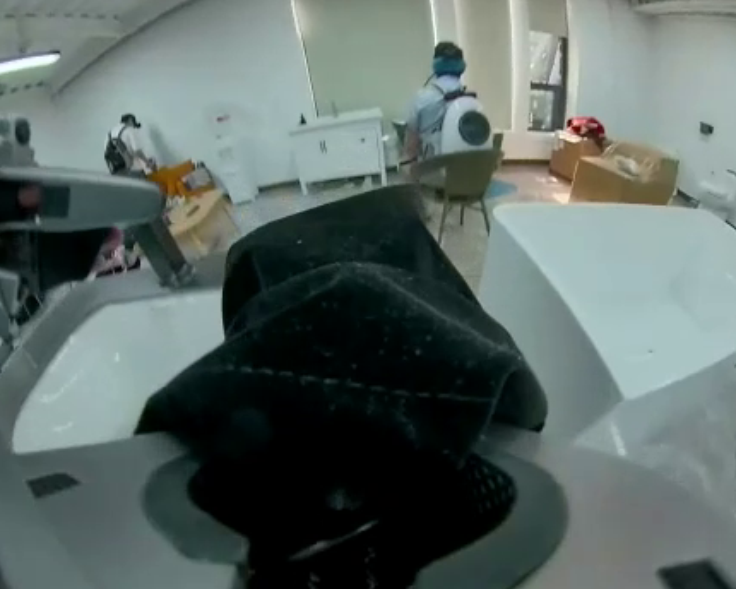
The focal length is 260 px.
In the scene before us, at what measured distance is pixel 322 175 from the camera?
274.1cm

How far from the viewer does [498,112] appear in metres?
2.749

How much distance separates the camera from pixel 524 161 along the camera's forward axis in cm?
310.0

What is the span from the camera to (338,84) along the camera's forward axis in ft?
8.204

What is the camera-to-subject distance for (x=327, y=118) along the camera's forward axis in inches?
98.78

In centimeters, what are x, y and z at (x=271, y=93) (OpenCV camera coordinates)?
(-111.9, -239.0, 244.4)

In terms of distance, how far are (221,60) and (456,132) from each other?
3.039 metres

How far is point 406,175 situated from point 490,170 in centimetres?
65.6

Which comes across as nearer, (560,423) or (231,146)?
(560,423)

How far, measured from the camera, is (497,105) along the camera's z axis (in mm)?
2695

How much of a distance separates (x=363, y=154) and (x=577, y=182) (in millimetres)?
2155

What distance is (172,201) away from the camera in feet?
8.747

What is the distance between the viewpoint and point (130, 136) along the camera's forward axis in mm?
2386

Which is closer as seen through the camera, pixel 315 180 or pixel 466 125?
pixel 466 125

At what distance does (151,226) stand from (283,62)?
326.8 centimetres

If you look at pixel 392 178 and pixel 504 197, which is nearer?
pixel 504 197

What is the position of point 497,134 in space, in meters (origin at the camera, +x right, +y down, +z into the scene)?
(1.477, -1.780, 2.463)
